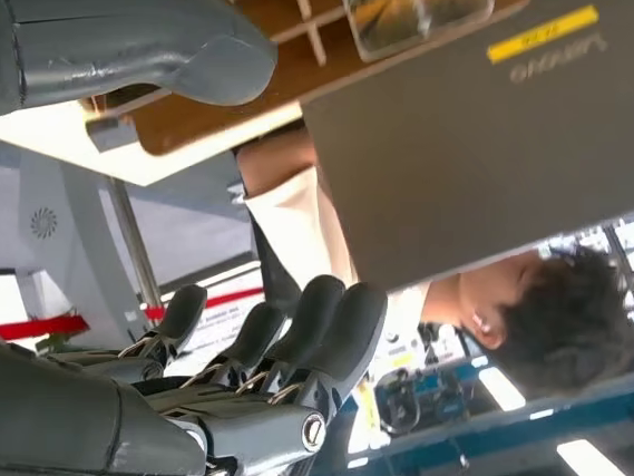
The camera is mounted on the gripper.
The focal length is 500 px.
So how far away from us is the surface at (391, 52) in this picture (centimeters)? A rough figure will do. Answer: 16 cm
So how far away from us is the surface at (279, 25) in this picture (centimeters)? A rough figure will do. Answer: 15 cm
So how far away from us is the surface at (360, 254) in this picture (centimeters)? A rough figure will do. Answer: 28 cm
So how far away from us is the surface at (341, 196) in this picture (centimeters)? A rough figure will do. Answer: 28 cm
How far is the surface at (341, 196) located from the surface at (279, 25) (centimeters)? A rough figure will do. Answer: 14 cm
